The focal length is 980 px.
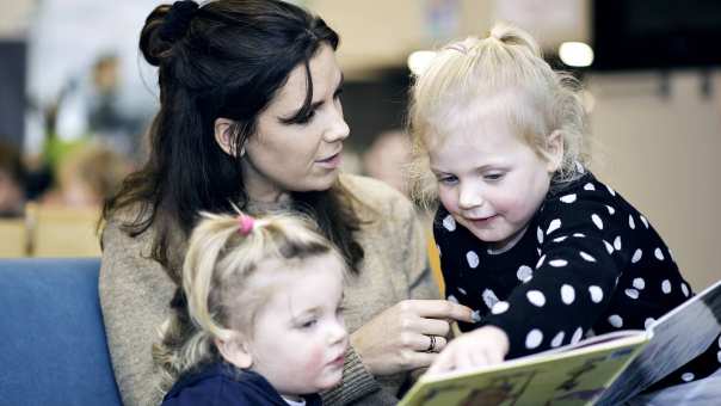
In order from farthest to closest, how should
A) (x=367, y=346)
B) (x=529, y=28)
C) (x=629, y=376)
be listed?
(x=529, y=28), (x=367, y=346), (x=629, y=376)

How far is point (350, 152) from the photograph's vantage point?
4840mm

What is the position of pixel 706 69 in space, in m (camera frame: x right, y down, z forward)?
(1.37, -0.53, 3.87)

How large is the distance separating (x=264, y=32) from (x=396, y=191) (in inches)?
19.5

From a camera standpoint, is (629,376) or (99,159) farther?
(99,159)

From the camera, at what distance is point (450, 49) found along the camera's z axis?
154cm

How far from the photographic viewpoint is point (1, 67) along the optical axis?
5152 millimetres

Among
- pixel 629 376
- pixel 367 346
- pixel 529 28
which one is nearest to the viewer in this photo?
pixel 629 376

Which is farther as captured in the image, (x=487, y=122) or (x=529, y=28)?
(x=529, y=28)

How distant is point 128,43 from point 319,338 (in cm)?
424

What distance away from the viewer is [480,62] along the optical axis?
58.1 inches

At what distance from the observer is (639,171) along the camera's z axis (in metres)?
3.98

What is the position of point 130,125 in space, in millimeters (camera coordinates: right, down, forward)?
(-1223, -410, 5207)

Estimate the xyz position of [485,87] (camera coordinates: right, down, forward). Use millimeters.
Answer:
(184, -170, 1446)

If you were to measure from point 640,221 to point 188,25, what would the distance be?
850 mm

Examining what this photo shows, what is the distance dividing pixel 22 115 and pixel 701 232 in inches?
135

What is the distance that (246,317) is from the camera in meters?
1.33

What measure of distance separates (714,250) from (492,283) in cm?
253

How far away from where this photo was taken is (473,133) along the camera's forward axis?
1418 mm

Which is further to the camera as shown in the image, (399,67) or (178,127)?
(399,67)

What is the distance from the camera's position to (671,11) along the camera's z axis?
393 cm

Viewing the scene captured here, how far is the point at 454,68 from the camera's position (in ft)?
4.87

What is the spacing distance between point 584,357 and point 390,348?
0.53 metres
